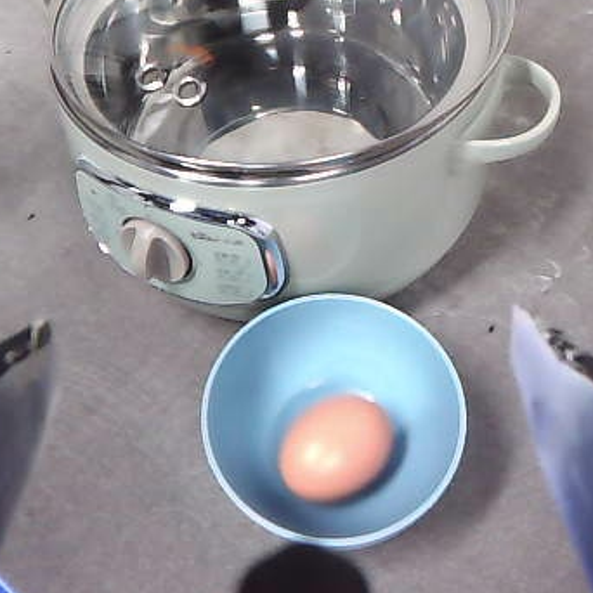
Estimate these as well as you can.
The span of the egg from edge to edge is 58 mm.
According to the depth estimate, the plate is 385 mm from the camera.
